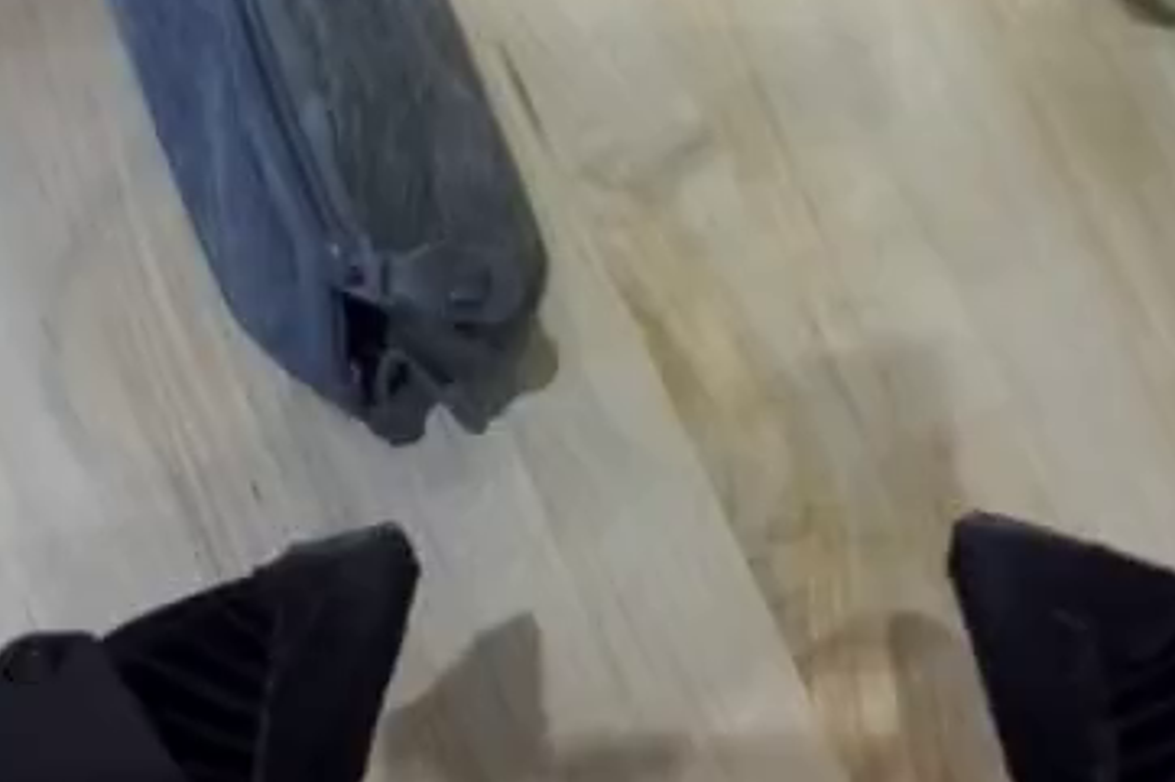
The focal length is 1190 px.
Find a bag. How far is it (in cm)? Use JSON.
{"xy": [290, 98], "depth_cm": 25.3}
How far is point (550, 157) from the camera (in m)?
0.346
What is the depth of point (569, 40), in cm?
35.2
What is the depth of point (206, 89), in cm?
27.5
